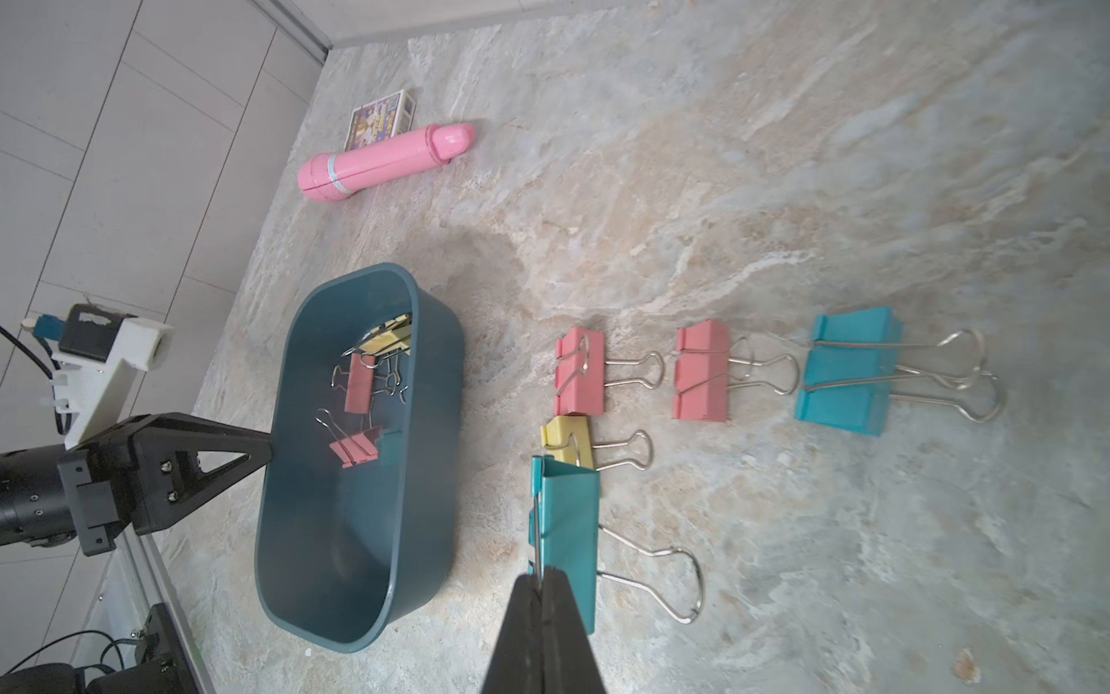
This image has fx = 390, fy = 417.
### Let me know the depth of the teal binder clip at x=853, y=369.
174 millimeters

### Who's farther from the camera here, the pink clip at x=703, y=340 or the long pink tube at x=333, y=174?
the long pink tube

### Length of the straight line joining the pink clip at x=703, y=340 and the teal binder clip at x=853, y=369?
65 millimeters

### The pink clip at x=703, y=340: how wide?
28 millimeters

